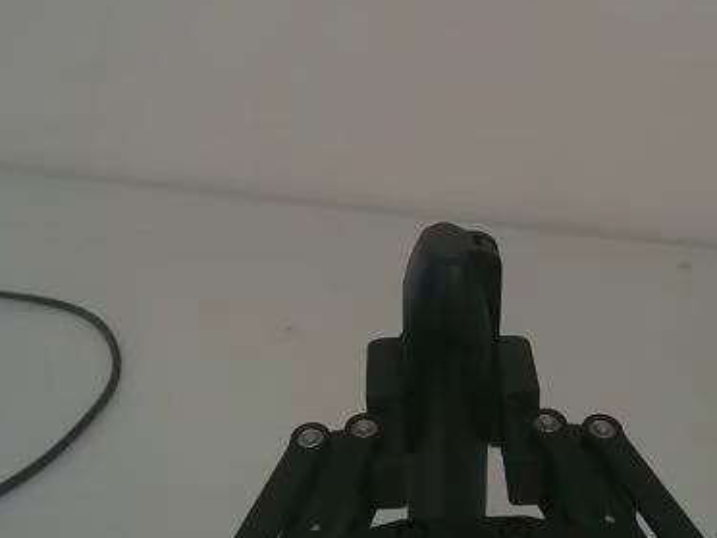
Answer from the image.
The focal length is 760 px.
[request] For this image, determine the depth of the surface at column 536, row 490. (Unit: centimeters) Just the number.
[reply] 14.5
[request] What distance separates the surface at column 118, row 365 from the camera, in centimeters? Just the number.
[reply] 44.8
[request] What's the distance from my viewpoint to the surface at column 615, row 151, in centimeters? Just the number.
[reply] 54.1
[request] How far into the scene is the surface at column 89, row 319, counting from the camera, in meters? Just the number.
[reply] 0.488
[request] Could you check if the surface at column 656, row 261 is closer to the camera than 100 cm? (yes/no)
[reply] yes
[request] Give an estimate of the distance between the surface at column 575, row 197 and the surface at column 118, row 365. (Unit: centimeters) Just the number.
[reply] 34.2
